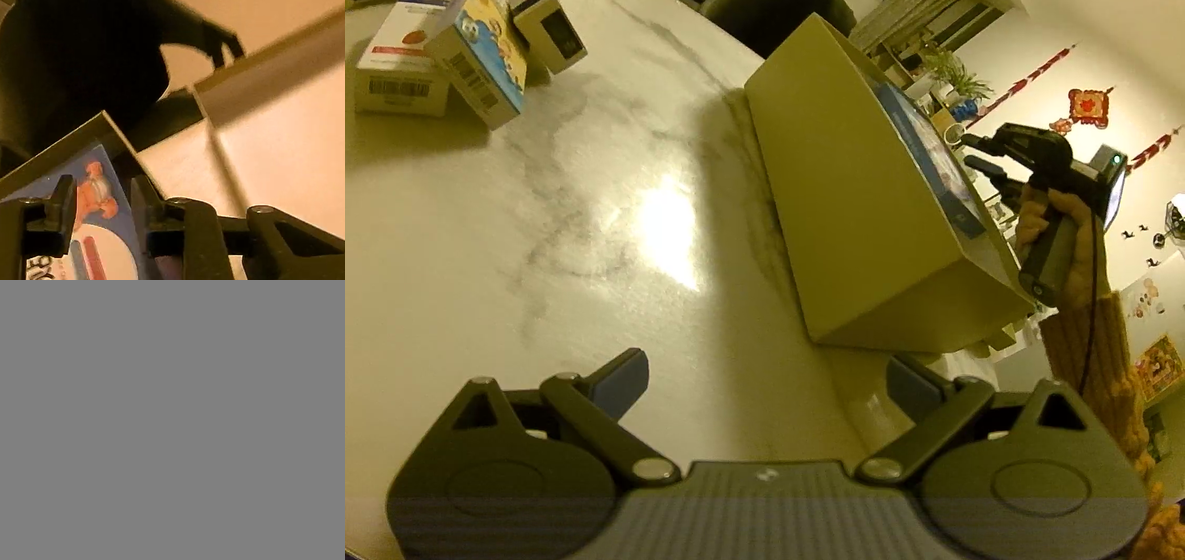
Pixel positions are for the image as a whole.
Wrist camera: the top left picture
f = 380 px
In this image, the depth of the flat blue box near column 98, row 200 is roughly 20.1 centimeters.
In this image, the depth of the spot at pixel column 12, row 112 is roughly 76.7 centimeters.
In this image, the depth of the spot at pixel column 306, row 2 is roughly 181.5 centimeters.
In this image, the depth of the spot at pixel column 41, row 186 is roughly 22.1 centimeters.
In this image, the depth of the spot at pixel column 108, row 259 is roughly 17.3 centimeters.
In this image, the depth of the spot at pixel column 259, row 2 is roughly 199.6 centimeters.
